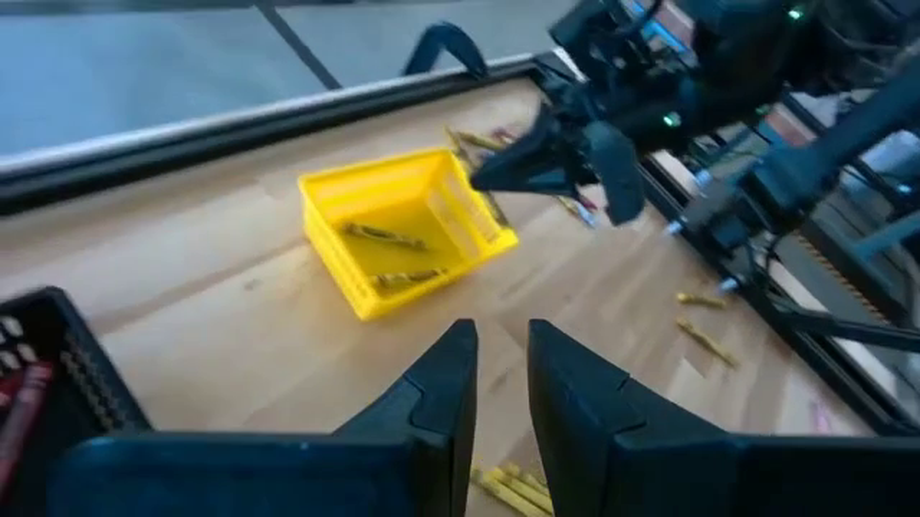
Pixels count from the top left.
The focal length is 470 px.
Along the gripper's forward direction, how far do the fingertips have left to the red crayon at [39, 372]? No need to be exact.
Something like 0.11 m.
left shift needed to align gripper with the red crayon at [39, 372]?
Yes
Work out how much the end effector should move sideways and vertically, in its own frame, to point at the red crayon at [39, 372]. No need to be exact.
Shift 0.23 m left and 0.08 m down.
